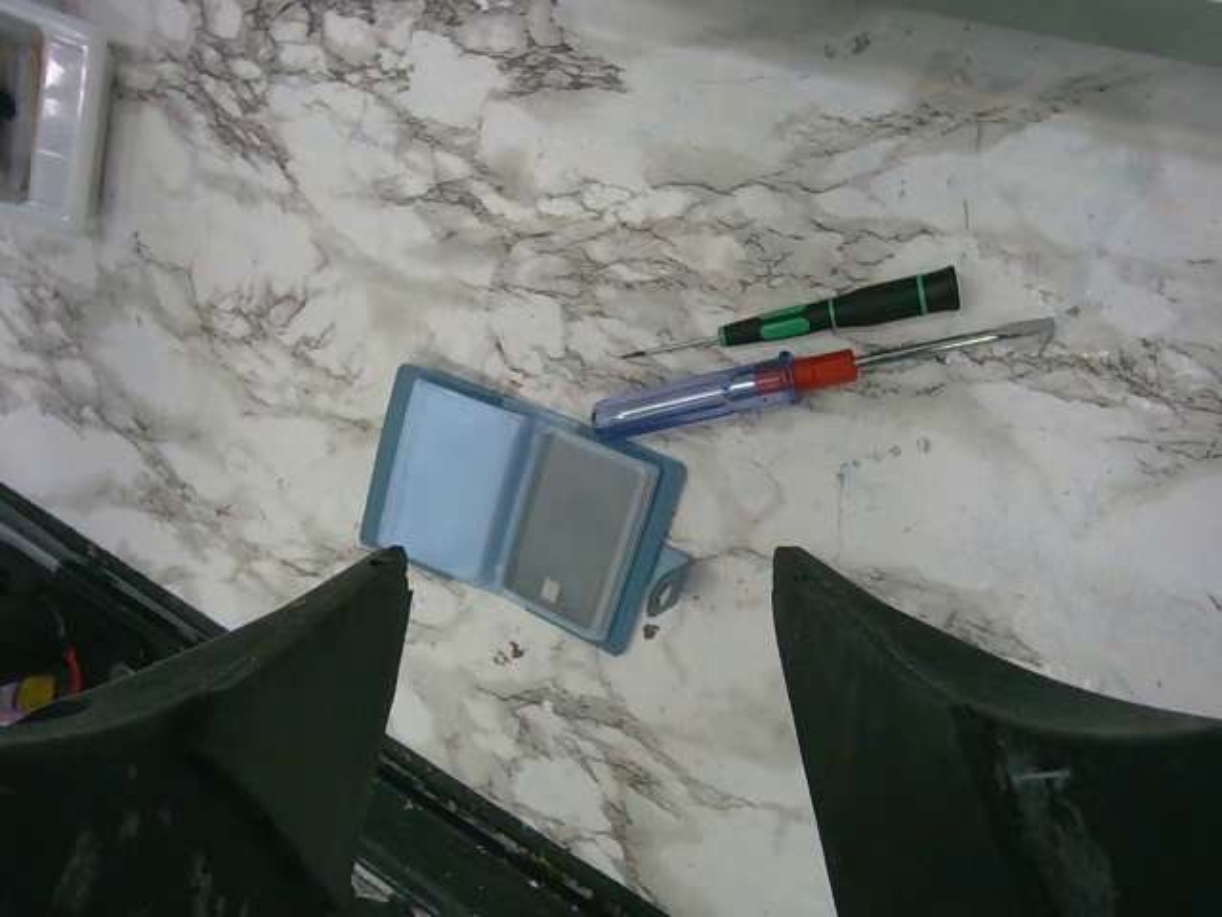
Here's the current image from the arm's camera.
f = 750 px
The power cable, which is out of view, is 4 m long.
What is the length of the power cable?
4 m
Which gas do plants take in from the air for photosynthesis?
Plants take in carbon dioxide for photosynthesis.
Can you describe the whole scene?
A white and grey marble-patterned surface is seen from above, with two dark gripper fingers reaching in from the bottom. Near the middle are a black and green precision screwdriver, a screwdriver with a see-through bluish handle and a red collar, and an open blue case with clear plastic sleeves. Part of a pale plastic container shows at the top left, and a dark area with some colourful items lies beyond the surface at the lower left.
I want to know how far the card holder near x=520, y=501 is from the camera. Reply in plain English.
Depth: 14.8 in.
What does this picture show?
It shows two screwdrivers and an open blue case with clear plastic sleeves on a marble-patterned surface, with dark gripper fingers at the bottom.
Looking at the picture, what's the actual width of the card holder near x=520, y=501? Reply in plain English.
About 3.9 in, judging by the image.
